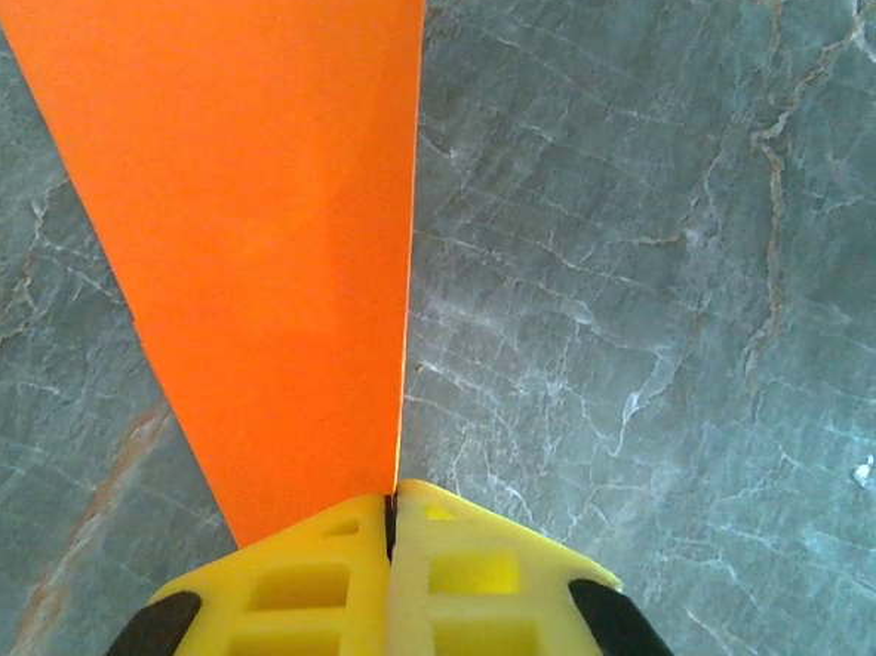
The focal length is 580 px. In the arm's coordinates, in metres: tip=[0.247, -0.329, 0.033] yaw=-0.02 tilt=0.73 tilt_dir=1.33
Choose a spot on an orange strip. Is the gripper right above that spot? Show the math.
Orange strip: pixel (226, 89)
Going straight down, the gripper lands at: (383, 506)
Offset right in the picture: about -0.035 m
Offset up in the picture: about 0.086 m
Picture right, in the arm's axes = (cos(yaw), sin(yaw)) = (cos(-0.02), sin(-0.02)) = (1.000, -0.020)
Picture up, in the arm's axes = (-sin(yaw), cos(yaw)) = (0.020, 1.000)
Move = offset right * picture right + offset up * picture up = -0.035 * (1.000, -0.020) + 0.086 * (0.020, 1.000) = (-0.033, 0.087) m
New position = tip + move = (0.247, -0.329) + (-0.033, 0.087) = (0.214, -0.242) m
Distance to move = sqrt((-0.033)^2 + 0.087^2) = 0.093 m
Lined up (within 0.02 m)? 0.093 >= 0.02, so no
